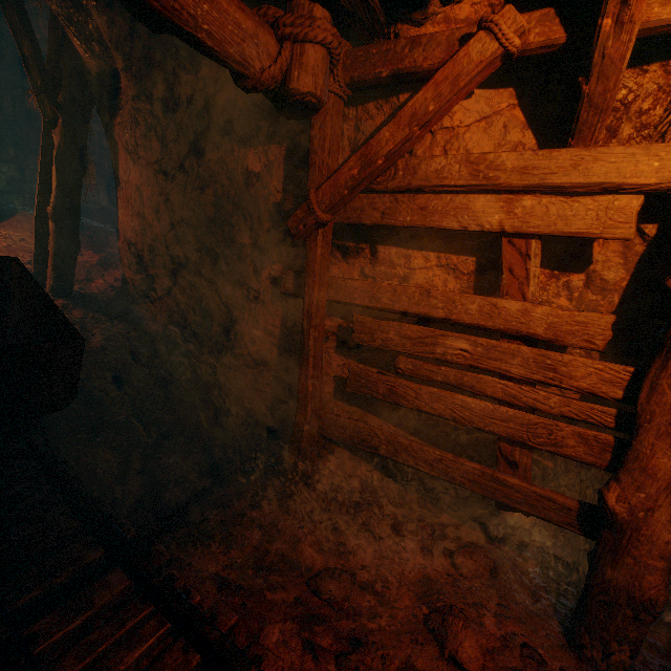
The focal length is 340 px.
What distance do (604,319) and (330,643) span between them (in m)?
2.82

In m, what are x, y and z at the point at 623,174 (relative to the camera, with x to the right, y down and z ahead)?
(1.71, -0.96, 1.99)

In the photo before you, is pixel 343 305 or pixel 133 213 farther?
pixel 133 213

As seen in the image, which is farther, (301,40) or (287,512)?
(287,512)

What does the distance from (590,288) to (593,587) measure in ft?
6.79

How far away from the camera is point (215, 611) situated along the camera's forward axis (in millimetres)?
2305

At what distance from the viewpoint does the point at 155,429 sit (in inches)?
159

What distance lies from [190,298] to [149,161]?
1.79 m

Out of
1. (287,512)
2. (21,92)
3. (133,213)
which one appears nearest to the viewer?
(287,512)

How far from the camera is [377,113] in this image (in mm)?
2875

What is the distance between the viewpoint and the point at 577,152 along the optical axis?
6.83ft

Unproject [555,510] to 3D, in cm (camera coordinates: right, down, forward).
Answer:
(160, 128, 245)

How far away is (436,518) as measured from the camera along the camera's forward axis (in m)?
3.40

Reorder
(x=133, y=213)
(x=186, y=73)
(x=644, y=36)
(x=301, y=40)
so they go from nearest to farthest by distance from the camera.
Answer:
1. (x=644, y=36)
2. (x=301, y=40)
3. (x=186, y=73)
4. (x=133, y=213)

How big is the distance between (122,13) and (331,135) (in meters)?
2.85

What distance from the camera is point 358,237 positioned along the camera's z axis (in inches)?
127

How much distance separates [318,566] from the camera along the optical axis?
2.89 meters

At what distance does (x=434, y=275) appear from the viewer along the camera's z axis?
3021mm

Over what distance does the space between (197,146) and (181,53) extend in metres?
0.92

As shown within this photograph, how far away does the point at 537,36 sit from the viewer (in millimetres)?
1949

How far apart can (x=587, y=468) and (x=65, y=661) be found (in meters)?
4.05

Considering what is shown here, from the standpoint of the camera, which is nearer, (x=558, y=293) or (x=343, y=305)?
(x=558, y=293)

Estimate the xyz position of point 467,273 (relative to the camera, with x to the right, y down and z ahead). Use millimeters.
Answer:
(1137, -539, 2898)
